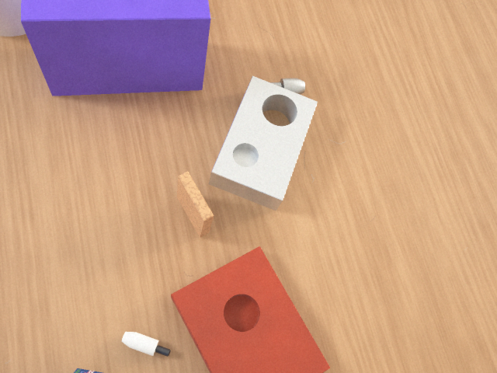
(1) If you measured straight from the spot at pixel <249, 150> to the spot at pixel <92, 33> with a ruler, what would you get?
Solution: 0.153 m
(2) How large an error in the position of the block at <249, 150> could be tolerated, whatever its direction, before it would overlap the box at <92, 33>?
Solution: 0.039 m
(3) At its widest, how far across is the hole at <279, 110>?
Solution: 0.031 m
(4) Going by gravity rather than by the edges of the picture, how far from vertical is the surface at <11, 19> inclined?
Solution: 6 degrees
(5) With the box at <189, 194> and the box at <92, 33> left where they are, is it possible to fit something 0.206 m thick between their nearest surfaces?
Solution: No
